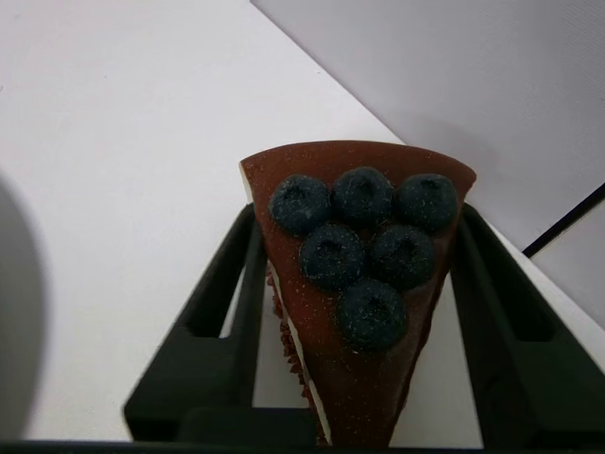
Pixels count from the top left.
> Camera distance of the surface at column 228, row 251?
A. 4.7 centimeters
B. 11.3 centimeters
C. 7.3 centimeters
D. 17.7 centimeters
B. 11.3 centimeters
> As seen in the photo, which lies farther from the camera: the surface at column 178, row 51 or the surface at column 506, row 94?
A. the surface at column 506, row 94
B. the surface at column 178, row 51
B. the surface at column 178, row 51
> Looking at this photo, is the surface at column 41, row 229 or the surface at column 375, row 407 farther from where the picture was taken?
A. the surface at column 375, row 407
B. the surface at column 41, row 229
B. the surface at column 41, row 229
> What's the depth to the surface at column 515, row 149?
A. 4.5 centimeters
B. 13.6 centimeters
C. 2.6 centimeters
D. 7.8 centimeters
B. 13.6 centimeters
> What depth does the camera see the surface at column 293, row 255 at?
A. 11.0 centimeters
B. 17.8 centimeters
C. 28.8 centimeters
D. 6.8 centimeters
A. 11.0 centimeters
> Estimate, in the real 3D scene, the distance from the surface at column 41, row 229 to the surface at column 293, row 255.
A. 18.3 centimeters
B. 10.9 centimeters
B. 10.9 centimeters
